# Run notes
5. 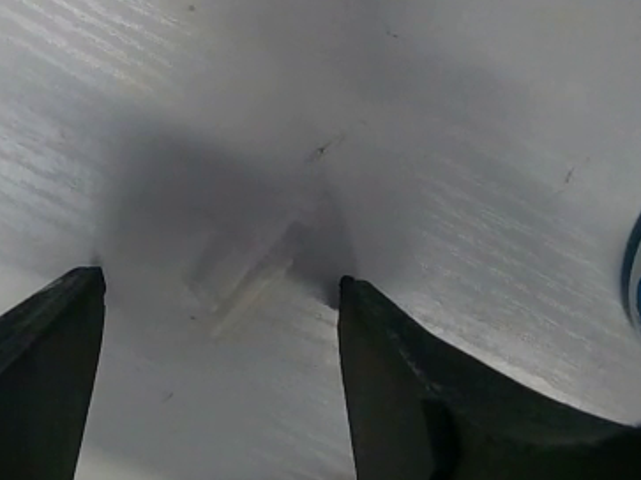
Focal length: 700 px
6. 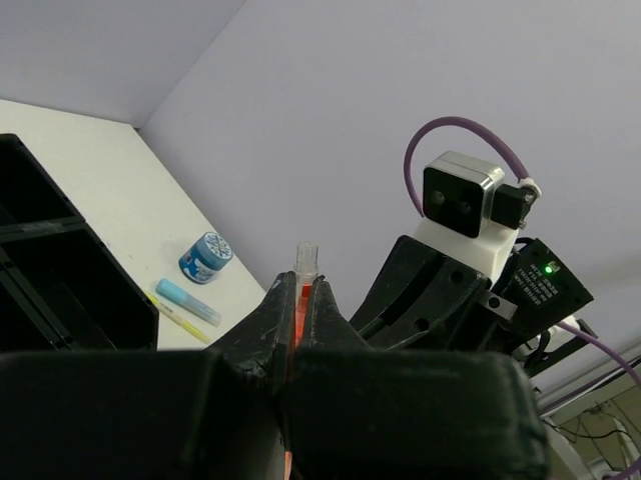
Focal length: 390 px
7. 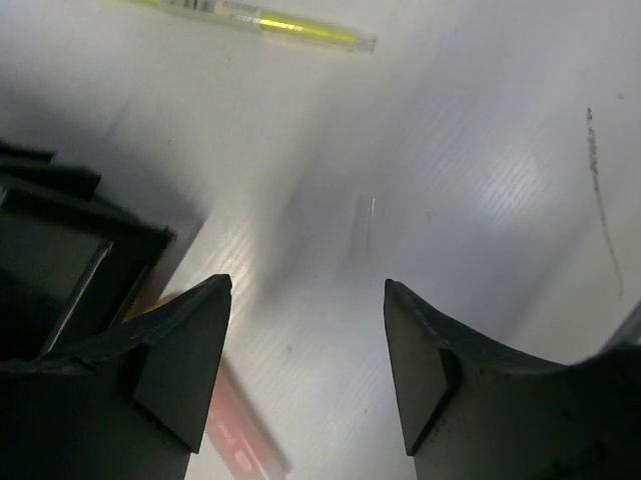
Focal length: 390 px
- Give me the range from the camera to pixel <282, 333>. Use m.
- 0.207 meters
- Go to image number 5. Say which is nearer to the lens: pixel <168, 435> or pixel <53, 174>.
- pixel <53, 174>
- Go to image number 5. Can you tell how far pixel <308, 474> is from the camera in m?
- 0.177 meters
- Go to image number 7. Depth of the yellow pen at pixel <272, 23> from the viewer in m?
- 0.186 meters
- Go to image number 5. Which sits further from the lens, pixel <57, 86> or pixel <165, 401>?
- pixel <165, 401>
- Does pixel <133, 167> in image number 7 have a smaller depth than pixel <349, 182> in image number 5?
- no
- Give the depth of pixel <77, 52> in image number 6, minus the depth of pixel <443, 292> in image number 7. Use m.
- 0.435 meters
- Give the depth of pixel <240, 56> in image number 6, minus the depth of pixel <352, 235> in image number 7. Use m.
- 0.625 meters
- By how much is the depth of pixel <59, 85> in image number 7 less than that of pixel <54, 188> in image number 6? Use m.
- 0.267 meters
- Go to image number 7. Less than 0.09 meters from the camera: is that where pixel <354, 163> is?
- no
